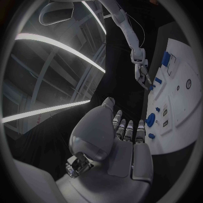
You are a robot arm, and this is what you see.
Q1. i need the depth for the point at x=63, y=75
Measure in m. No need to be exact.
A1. 1.81 m.

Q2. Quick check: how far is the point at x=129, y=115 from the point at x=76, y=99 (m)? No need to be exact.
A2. 2.25 m.

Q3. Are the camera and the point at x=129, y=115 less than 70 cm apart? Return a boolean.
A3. False

